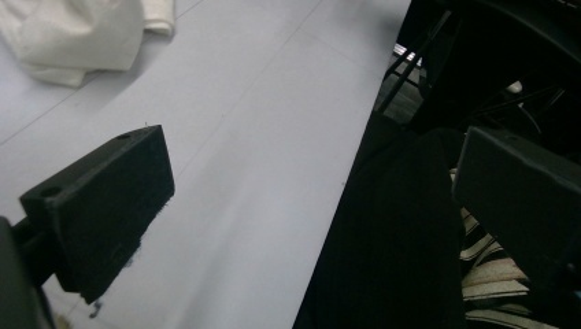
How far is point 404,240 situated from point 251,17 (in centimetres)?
25.7

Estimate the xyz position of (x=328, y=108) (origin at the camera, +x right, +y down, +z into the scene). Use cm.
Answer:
(3.6, -5.1, 27.4)

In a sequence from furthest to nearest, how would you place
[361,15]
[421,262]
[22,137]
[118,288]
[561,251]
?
[361,15], [421,262], [22,137], [118,288], [561,251]

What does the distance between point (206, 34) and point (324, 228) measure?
0.200m

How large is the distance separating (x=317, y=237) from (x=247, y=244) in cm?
4.9

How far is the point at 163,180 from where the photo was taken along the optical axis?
0.083 metres

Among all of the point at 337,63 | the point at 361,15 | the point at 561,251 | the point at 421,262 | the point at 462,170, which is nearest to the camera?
the point at 561,251

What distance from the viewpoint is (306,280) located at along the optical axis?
18.8cm

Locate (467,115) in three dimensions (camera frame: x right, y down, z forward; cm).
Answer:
(26.6, -7.2, 43.8)

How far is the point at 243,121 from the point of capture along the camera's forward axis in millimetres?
234

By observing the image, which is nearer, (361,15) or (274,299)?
(274,299)

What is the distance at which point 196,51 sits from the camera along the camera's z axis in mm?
255

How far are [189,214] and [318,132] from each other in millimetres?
127

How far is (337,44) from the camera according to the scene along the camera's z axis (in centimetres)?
33.2

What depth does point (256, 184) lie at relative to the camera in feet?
0.691

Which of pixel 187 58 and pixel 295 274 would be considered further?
pixel 187 58

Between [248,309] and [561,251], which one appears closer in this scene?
[561,251]

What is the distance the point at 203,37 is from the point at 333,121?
140 millimetres

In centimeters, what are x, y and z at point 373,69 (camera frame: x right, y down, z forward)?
(9.4, -10.6, 33.0)

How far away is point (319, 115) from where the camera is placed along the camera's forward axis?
0.265 m

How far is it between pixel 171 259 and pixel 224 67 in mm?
164

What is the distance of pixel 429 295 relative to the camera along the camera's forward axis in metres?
0.195

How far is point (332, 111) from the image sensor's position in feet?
0.898
